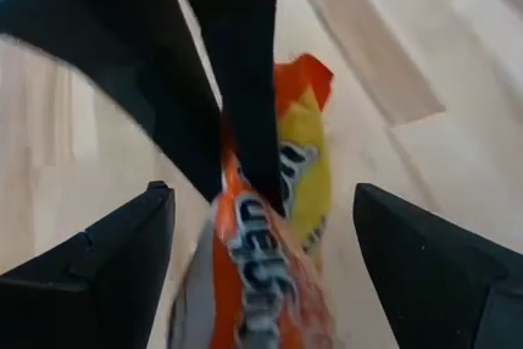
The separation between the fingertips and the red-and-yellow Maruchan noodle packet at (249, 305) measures 3.4 cm.
